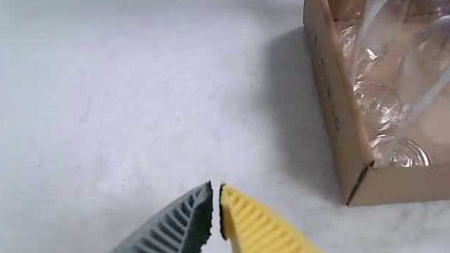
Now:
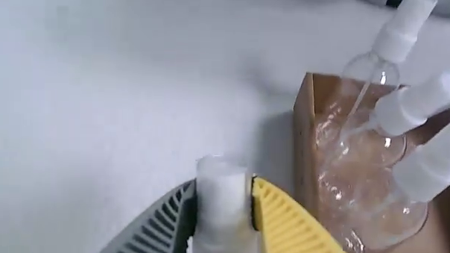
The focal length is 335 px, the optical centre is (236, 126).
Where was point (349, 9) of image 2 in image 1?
out of view
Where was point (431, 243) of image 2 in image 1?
out of view
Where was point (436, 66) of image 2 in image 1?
out of view
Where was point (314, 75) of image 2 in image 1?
out of view
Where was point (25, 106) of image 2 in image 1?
out of view
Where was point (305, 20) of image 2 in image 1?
out of view
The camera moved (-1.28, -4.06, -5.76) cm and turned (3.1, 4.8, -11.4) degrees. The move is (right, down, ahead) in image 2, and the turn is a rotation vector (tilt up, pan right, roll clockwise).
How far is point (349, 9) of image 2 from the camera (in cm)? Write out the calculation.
Same point in image 1: out of view, so can't triangulate
Depth by eye ≈ 40.6 cm
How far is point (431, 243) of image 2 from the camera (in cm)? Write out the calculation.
Same point in image 1: out of view, so can't triangulate
Depth by eye ≈ 26.7 cm
